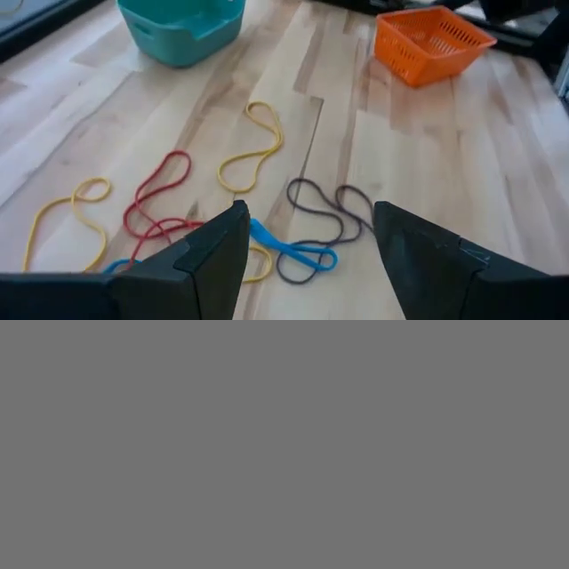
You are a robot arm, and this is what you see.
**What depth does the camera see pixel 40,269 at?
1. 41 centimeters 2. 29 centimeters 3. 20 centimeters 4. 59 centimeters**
3

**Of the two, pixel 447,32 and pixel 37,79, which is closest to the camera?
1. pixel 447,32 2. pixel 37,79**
2

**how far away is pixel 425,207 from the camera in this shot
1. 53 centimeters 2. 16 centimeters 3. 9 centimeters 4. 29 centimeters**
4

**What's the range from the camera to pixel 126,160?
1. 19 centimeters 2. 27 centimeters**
2

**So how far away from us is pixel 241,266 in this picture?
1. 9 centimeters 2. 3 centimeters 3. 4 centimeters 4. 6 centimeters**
1

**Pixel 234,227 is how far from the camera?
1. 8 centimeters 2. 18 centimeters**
1

